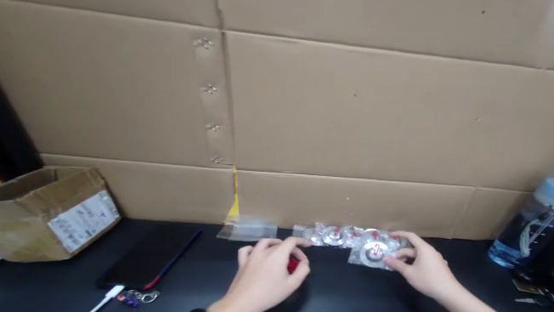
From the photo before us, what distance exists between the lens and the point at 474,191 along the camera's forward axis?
17.53 inches

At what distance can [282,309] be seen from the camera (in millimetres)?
373

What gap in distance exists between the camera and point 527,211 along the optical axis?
0.382 metres

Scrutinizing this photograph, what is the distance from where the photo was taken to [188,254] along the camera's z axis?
487 mm

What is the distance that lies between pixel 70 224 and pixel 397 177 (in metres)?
0.551

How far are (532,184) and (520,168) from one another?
2.34 inches

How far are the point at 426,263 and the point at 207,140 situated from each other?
43.1 cm

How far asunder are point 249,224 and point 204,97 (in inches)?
12.79

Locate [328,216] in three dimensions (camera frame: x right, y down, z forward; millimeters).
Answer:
(107, 169, 537)

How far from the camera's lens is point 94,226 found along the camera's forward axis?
53.6 cm

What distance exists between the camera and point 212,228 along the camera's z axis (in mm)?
561

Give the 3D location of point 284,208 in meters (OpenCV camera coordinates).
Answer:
(0.016, 0.144, 0.548)

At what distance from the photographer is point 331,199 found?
51.8 cm

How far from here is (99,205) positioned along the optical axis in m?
0.556

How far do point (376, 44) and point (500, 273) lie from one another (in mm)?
592

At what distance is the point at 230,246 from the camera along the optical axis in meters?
0.515

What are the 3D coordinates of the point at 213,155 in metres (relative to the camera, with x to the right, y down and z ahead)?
(-0.102, 0.002, 0.502)
